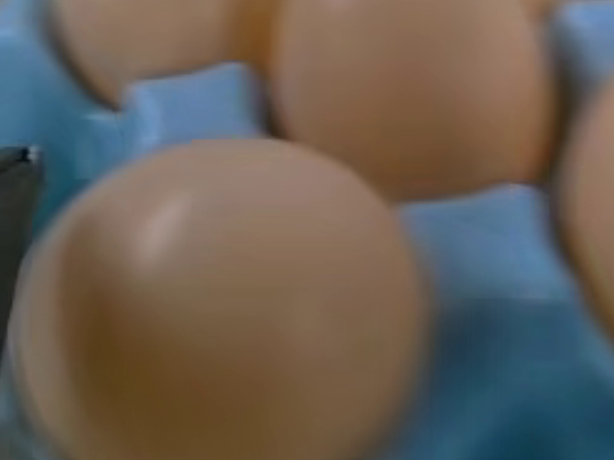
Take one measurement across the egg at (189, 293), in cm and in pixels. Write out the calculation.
True span ~ 3.8 cm
Edge pixels: (87, 191), (352, 456)
Span in the image = sqrt((352 - 87)**2 + (456 - 191)**2) = 375 px
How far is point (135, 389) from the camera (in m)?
0.091
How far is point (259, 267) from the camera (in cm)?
9.3
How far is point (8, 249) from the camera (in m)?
0.086
